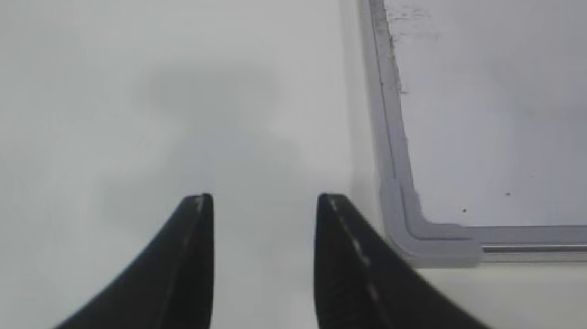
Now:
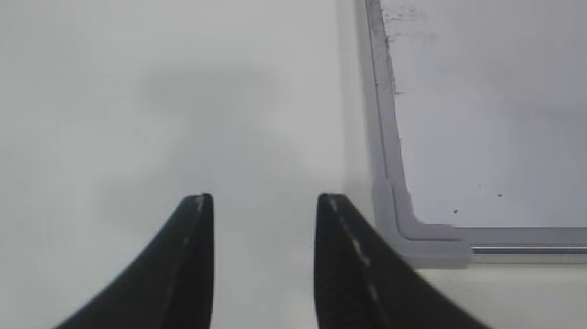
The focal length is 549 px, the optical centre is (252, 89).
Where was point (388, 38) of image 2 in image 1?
[392, 38]
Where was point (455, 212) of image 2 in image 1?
[464, 211]
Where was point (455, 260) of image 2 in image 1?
[464, 259]
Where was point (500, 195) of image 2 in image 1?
[507, 194]
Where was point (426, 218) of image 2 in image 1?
[434, 218]
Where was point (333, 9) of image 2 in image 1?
[336, 9]
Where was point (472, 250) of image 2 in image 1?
[481, 249]
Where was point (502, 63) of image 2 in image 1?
[506, 62]
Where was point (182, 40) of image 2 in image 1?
[185, 41]
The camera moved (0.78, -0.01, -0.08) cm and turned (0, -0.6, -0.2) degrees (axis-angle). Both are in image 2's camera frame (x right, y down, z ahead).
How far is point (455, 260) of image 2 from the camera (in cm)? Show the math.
Same point in image 1: (464, 259)
Lens distortion: small
With the camera's turn undone = (464, 259) rotated by (0, 0.6, 0.2) degrees = (470, 260)
Disparity in x = 470 - 455 = 15 px
Pixels from centre = 470 - 252 = 218 px
Depth = (focal length · move right - pixels from centre · move ahead) / disparity = (549 · 0.78 - 218 · (-0.08)) / 15 = (428.22 - (-17.44)) / 15 = 445.66 / 15 = 29.7 cm
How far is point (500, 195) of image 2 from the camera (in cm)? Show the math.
Same point in image 1: (507, 194)
Lens distortion: small
With the camera's turn undone = (507, 194) rotated by (0, 0.6, 0.2) degrees = (514, 195)
Disparity in x = 514 - 500 = 14 px
Pixels from centre = 514 - 252 = 262 px
Depth = (focal length · move right - pixels from centre · move ahead) / disparity = (549 · 0.78 - 262 · (-0.08)) / 14 = (428.22 - (-20.96)) / 14 = 449.18 / 14 = 32.1 cm
